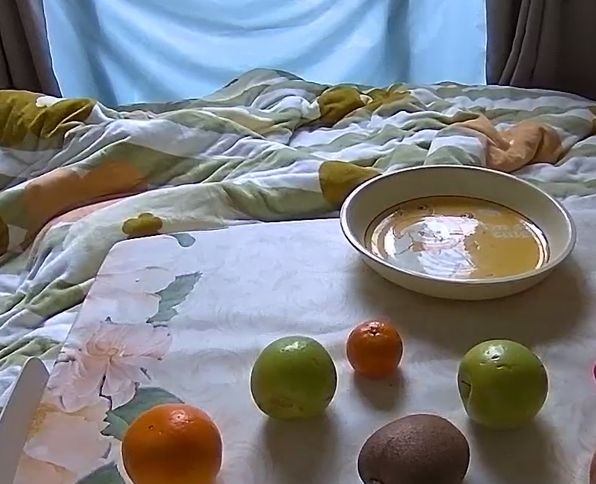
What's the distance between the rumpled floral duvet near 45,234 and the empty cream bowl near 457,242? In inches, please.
Roughly 29.1 in.
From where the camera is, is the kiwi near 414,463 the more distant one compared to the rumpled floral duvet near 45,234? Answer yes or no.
No.
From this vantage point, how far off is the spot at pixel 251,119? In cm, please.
Roughly 122.0 cm.
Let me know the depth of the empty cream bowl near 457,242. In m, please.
Roughly 0.477 m.
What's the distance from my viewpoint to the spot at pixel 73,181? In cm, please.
Roughly 99.9 cm.
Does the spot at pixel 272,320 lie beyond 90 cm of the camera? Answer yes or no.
No.
